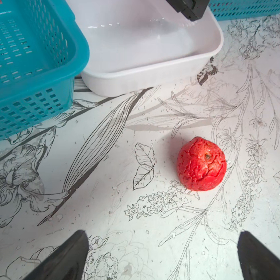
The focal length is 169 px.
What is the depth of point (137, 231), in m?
0.222
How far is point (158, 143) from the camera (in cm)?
26.8
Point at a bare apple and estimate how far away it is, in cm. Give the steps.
Position in the image: (201, 164)
Edge pixels: (177, 156), (224, 175)
Span in pixels = sqrt((224 - 177)^2 + (175 - 156)^2) = 51 px
Physical span ≈ 6.3 cm
Depth = focal length * physical span / span in pixels = 169 * 6.3 / 51 = 20.9 cm
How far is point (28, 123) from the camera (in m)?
0.217
